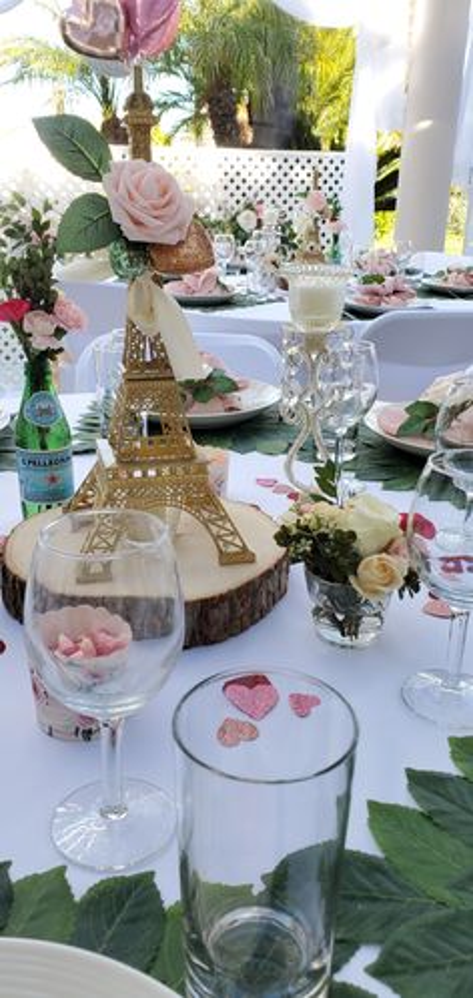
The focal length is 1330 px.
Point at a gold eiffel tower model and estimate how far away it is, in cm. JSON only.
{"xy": [157, 451], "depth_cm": 109.1}
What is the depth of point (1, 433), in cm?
146.2
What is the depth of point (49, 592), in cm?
80.2
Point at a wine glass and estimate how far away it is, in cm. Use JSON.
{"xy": [105, 666], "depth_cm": 81.0}
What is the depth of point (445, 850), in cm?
82.9
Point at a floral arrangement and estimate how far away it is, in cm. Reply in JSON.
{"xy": [121, 203], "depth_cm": 96.4}
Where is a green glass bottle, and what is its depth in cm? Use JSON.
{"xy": [43, 441], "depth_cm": 124.2}
